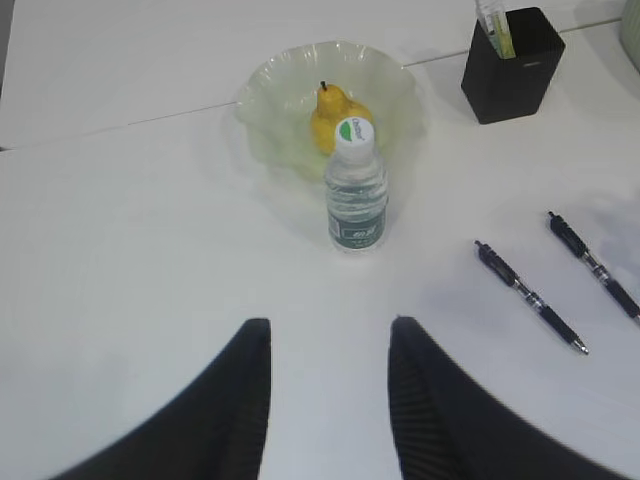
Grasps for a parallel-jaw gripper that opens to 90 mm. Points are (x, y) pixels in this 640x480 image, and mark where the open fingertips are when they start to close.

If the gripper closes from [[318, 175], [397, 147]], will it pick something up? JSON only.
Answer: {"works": true}

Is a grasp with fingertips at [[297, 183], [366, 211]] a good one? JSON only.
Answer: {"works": false, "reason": "misses"}

